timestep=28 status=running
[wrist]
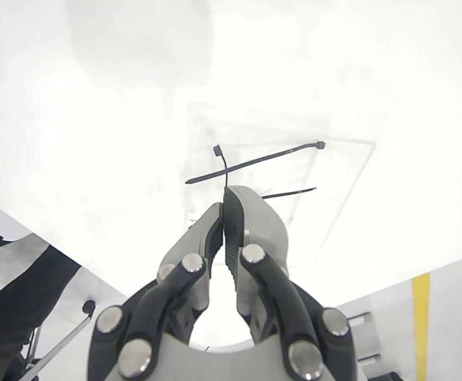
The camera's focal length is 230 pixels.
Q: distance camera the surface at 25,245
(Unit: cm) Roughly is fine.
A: 97 cm
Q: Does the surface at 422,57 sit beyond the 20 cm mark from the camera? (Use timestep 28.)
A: No
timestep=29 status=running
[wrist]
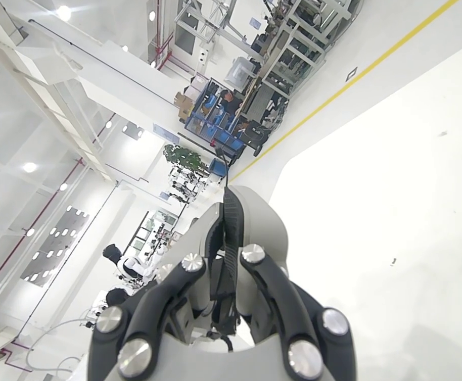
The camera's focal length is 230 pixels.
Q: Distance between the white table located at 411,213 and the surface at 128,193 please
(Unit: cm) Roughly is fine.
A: 720 cm
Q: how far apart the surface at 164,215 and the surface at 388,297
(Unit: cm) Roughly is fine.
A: 650 cm
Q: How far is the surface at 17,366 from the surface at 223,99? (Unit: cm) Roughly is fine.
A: 754 cm
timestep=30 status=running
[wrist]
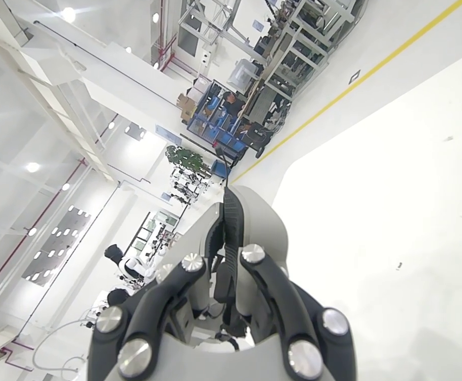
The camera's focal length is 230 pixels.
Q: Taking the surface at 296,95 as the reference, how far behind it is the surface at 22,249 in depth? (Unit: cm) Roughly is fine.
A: 153 cm
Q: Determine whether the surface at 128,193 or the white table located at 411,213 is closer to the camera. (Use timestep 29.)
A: The white table located at 411,213
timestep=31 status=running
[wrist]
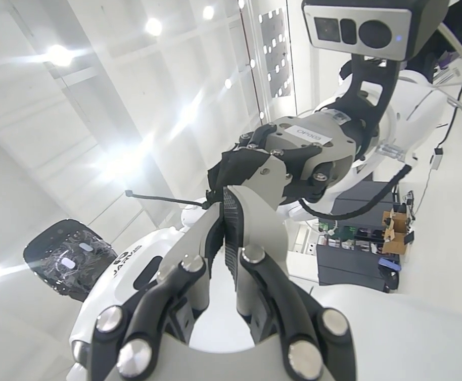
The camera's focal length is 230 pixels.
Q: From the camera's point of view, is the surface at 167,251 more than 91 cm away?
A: No
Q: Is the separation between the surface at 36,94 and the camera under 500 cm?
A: Yes
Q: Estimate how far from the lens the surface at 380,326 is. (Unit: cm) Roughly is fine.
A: 26 cm
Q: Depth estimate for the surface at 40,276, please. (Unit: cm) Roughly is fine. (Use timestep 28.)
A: 64 cm
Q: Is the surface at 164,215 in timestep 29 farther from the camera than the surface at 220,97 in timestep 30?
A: Yes
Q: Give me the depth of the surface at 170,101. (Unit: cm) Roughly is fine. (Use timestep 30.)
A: 444 cm
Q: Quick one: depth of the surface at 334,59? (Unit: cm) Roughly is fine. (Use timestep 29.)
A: 306 cm
